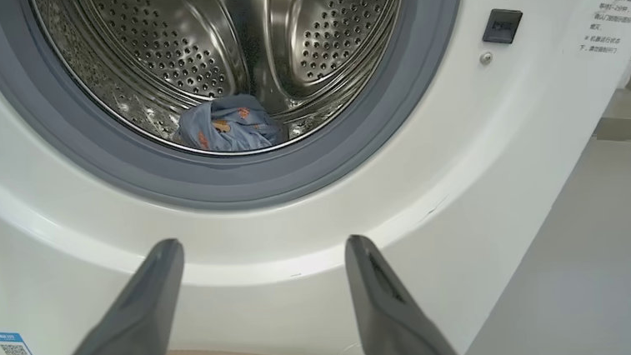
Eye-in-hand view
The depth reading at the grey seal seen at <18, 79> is 25.2 cm.
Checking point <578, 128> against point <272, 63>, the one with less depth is point <578, 128>.
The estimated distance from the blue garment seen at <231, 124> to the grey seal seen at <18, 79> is 21.6 cm.
